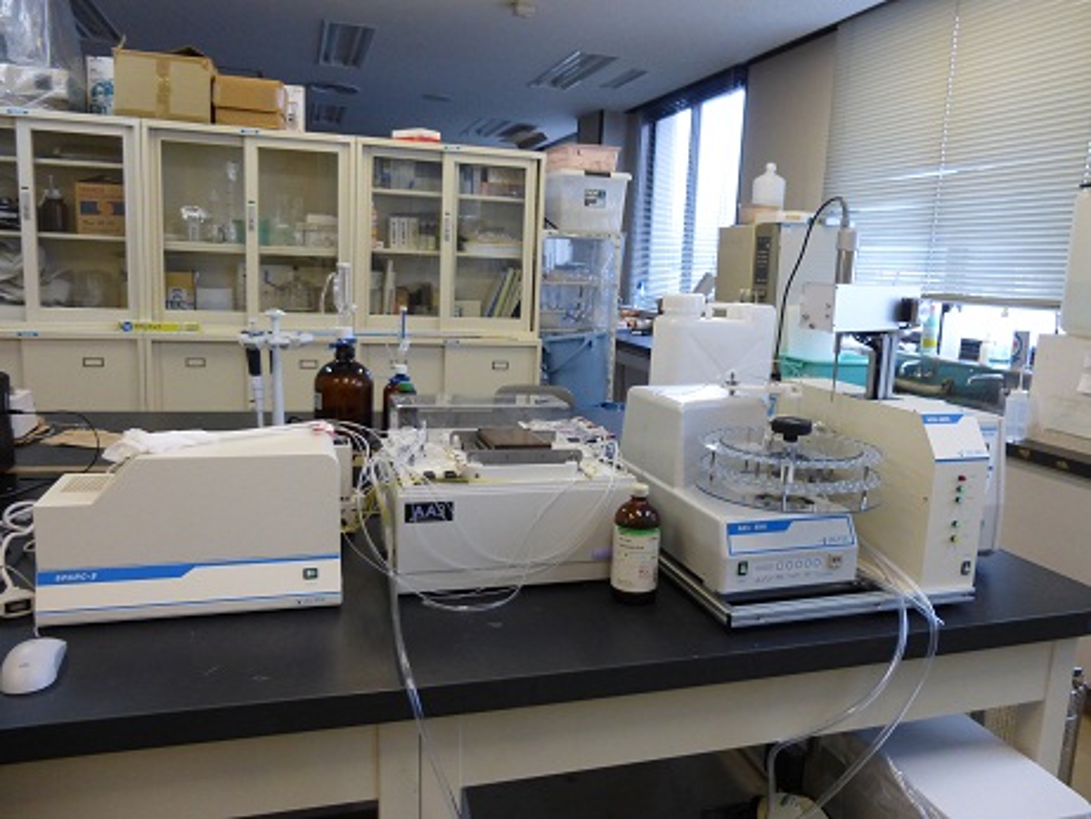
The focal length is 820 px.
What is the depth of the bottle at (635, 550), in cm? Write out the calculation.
Edge pixels: (640, 483), (634, 601)
Real size ≈ 18.0 cm
Apparent size = √((640 - 634)² + (601 - 483)²) = 118 px
Distance = focal length · real size / apparent size = 820 · 18.0 / 118 = 125.1 cm
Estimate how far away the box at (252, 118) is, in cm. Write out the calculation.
Edge pixels: (213, 115), (284, 121)
Real size ≈ 31.4 cm
Apparent size = √((284 - 213)² + (121 - 115)²) = 71 px
Distance = focal length · real size / apparent size = 820 · 31.4 / 71 = 362.6 cm
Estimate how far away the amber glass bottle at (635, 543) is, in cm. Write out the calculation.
Edge pixels: (640, 483), (634, 601)
Real size ≈ 18.0 cm
Apparent size = √((640 - 634)² + (601 - 483)²) = 118 px
Distance = focal length · real size / apparent size = 820 · 18.0 / 118 = 125.1 cm
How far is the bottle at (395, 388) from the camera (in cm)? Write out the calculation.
Edge pixels: (407, 368), (381, 429)
Real size ≈ 18.6 cm
Apparent size = √((407 - 381)² + (429 - 368)²) = 66 px
Distance = focal length · real size / apparent size = 820 · 18.6 / 66 = 231.1 cm
